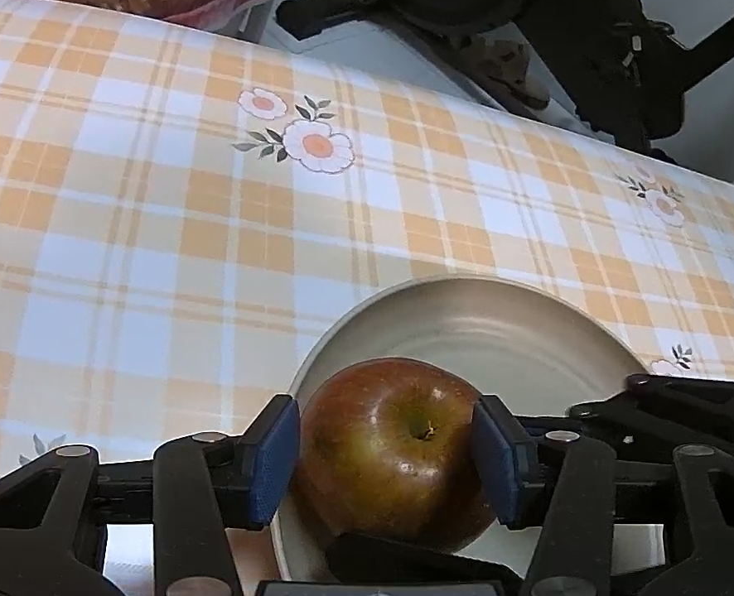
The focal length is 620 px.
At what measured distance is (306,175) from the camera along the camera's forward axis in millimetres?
296

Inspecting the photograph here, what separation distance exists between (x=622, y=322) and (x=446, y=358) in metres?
0.131

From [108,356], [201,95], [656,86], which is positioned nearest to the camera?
[108,356]

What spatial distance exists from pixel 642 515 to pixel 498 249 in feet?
0.765

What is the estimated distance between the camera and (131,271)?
9.05 inches

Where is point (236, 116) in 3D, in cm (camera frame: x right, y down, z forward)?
(-6.7, -9.2, 30.1)

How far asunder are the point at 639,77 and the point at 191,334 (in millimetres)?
1080

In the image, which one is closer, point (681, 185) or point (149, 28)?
point (149, 28)

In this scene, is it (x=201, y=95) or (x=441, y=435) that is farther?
(x=201, y=95)

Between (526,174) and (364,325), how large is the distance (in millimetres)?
194

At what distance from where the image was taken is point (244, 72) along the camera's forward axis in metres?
0.326

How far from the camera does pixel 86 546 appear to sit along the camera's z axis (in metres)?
0.075

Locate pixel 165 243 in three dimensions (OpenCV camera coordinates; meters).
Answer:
(-0.082, -0.021, 0.243)

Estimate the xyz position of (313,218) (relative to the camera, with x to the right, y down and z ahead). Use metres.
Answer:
(-0.025, -0.036, 0.282)

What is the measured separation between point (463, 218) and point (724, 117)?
4.070 ft

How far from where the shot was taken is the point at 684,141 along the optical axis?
130.7cm

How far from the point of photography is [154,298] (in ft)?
0.746

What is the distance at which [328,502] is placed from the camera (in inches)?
6.08

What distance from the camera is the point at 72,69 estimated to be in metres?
0.277

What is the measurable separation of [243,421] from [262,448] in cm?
10.5

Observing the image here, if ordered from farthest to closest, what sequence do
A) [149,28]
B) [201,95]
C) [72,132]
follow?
[149,28] → [201,95] → [72,132]

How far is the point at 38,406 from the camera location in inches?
7.36

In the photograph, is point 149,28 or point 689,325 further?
point 689,325
